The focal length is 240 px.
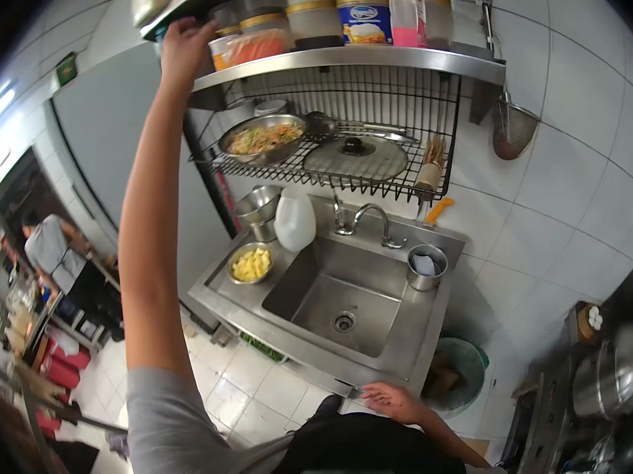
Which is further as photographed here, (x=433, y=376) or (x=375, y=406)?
(x=433, y=376)

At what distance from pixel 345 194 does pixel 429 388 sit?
0.95 metres

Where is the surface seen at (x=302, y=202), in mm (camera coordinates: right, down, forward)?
(-54, -134, 937)

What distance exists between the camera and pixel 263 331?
768 mm

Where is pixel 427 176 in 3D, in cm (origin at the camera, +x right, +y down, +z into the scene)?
(21.8, -12.3, 43.4)

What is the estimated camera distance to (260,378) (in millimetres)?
1288

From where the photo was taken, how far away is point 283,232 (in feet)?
3.14

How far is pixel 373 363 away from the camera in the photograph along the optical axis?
2.174ft

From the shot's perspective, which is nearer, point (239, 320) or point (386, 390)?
point (386, 390)

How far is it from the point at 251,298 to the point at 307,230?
0.36 m

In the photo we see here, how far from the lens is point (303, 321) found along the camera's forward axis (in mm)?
1163

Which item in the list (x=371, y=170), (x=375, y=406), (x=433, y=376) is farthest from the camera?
(x=433, y=376)

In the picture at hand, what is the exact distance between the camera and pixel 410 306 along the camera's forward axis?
77.7 centimetres

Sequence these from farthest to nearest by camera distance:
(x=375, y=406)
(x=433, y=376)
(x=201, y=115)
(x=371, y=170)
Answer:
(x=433, y=376)
(x=201, y=115)
(x=371, y=170)
(x=375, y=406)

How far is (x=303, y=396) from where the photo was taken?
1193 mm

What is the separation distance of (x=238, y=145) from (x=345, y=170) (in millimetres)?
307

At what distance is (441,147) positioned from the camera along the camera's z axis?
1.715 feet

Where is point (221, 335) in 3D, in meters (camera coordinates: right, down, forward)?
(-0.631, 0.636, 1.415)

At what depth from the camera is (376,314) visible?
105.0 cm

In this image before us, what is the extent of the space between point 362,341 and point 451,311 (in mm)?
449

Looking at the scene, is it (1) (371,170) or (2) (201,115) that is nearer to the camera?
(1) (371,170)

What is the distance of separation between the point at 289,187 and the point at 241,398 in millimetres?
1293

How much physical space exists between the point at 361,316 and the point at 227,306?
60.0 centimetres
